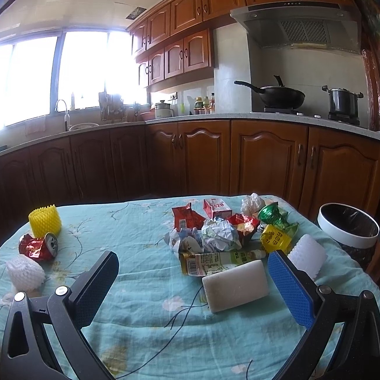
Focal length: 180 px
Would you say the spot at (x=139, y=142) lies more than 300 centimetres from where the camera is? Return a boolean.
false

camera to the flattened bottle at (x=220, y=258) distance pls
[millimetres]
309 millimetres

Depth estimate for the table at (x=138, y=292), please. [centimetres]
26.1 centimetres

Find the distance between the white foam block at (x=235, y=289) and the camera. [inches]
8.9 inches

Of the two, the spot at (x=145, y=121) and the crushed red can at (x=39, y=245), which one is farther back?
the spot at (x=145, y=121)

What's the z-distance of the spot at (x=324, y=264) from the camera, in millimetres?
273 millimetres

